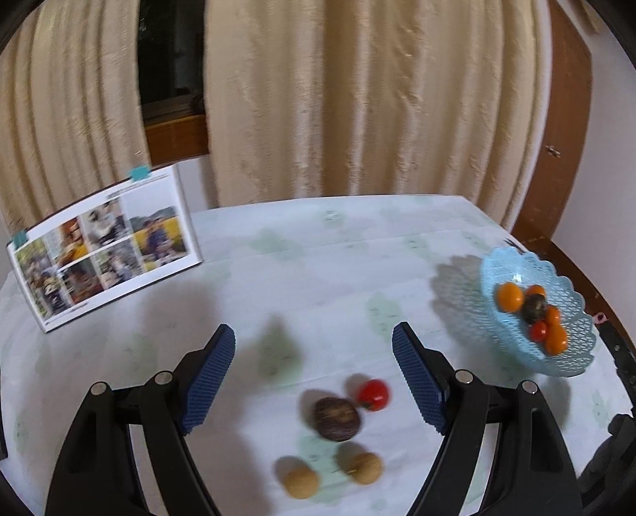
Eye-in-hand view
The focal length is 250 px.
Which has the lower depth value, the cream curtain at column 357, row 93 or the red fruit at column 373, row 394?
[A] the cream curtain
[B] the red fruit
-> B
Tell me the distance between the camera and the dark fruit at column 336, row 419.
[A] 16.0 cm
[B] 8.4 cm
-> A
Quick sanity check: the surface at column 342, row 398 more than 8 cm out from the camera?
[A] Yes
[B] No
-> A
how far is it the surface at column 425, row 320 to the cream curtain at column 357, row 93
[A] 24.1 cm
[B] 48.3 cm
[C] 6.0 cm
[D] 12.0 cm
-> B
